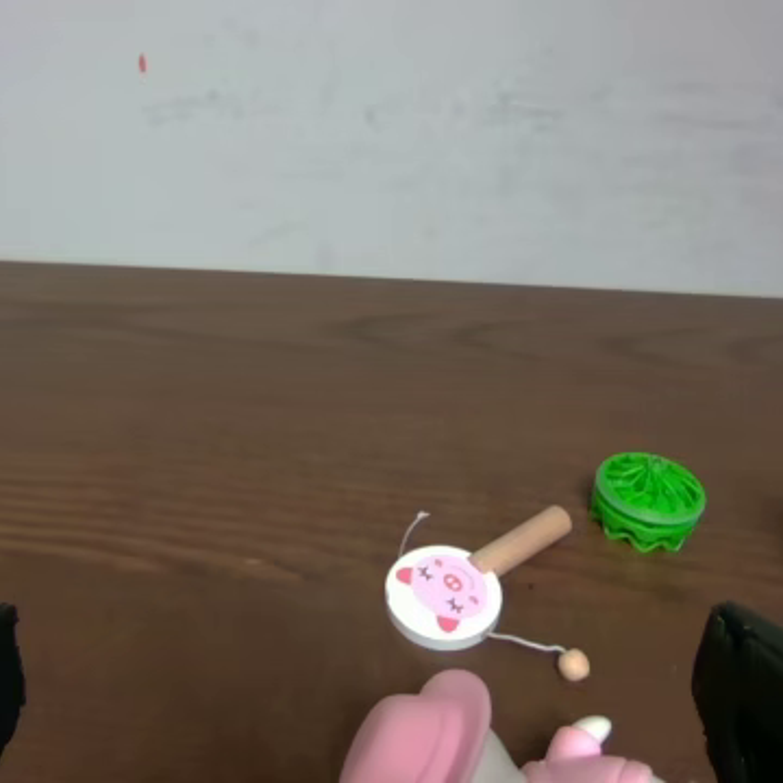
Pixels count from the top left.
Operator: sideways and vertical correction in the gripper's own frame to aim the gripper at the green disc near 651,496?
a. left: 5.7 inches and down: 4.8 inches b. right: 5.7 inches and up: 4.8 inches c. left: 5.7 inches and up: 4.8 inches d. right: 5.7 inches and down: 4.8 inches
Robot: d
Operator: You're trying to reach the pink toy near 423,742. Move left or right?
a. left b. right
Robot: b
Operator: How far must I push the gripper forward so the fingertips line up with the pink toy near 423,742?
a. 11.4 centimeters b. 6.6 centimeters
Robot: b
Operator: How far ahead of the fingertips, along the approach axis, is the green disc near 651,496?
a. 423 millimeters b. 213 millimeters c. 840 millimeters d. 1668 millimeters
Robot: b
